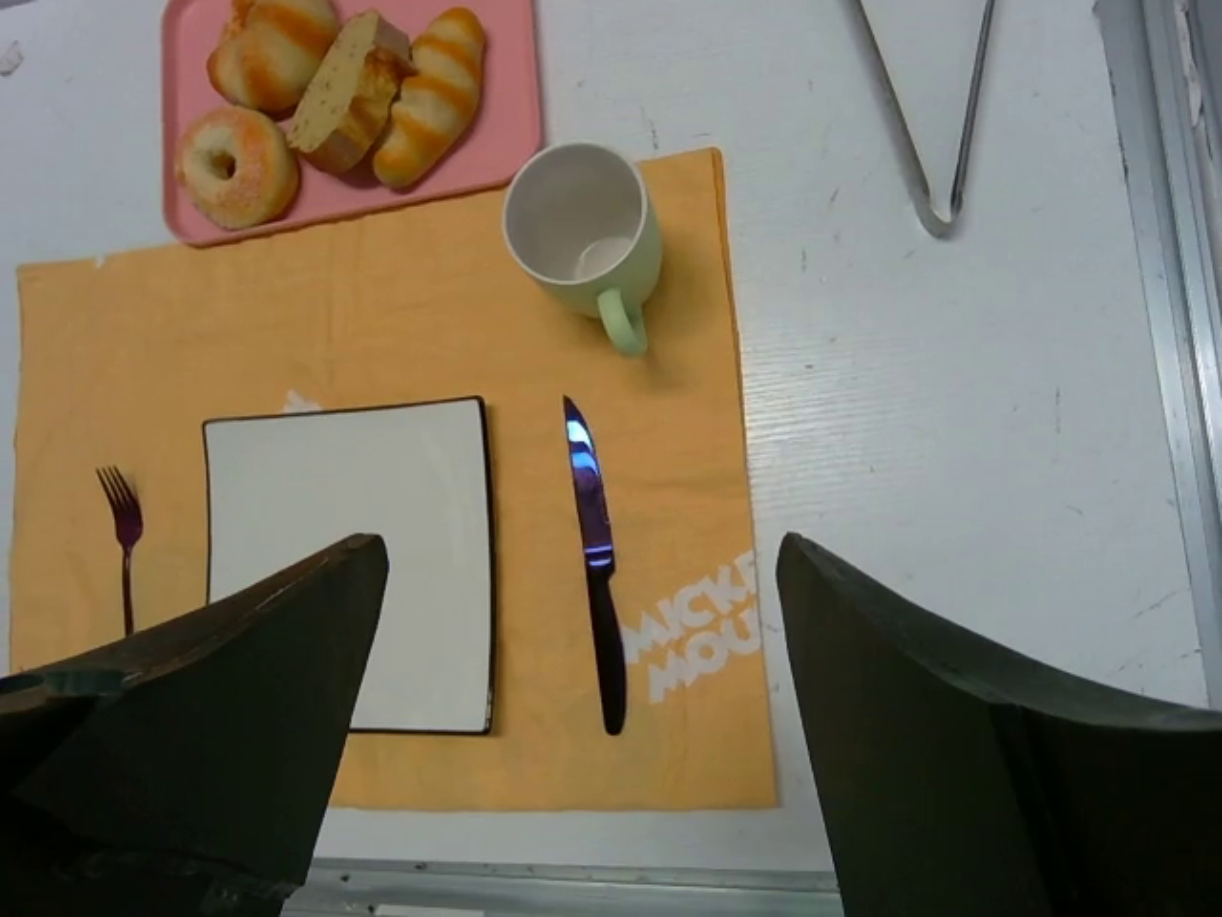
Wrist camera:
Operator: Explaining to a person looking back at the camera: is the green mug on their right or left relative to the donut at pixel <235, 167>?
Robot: left
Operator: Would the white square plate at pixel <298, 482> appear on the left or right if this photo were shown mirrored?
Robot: right
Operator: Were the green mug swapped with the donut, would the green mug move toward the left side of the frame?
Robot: yes
